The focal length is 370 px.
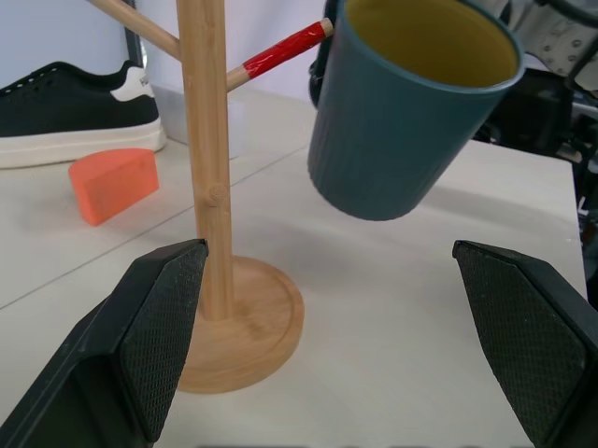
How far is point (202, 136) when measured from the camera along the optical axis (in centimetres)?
18.4

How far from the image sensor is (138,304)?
0.064 meters

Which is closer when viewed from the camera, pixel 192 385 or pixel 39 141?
pixel 192 385

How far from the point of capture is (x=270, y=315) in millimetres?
264

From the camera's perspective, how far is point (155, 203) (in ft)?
1.344

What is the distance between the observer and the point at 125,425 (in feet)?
0.207

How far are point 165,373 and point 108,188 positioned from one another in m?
0.340

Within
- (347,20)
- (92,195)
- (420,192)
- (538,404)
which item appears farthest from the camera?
(92,195)

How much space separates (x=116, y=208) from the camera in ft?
1.242

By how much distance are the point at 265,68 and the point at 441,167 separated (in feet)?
0.336

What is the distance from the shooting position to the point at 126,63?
1.550 ft

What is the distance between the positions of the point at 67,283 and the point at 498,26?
0.334 metres

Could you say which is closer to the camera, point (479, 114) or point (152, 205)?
point (479, 114)

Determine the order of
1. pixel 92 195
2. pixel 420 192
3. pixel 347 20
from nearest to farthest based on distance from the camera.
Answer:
pixel 347 20
pixel 420 192
pixel 92 195

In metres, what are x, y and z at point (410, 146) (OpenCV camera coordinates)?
(0.051, -0.037, 0.170)

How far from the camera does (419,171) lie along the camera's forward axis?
186mm

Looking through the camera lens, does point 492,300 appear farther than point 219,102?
No

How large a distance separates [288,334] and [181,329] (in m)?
0.180

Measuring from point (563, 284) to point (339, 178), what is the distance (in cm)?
14.2

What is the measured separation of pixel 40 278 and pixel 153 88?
34.3 centimetres

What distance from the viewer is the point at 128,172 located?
1.246 ft

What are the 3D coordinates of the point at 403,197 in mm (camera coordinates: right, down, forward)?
(58, -16, 206)

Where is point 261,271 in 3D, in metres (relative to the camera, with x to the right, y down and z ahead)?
(-0.032, 0.038, 0.305)
